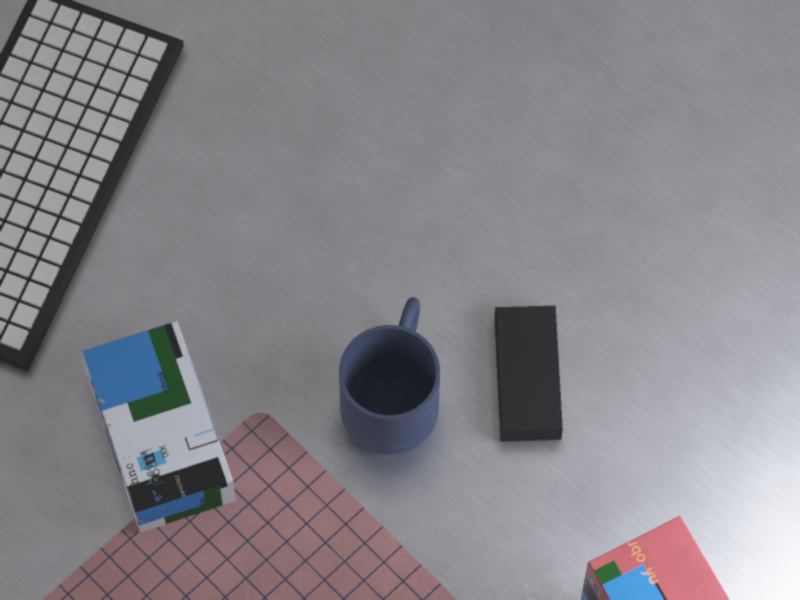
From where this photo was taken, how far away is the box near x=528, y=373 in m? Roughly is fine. 2.4 m
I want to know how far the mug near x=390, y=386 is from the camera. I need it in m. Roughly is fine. 2.4 m
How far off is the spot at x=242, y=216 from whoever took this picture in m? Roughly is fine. 2.4 m
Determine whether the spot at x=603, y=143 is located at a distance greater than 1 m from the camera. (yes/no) yes
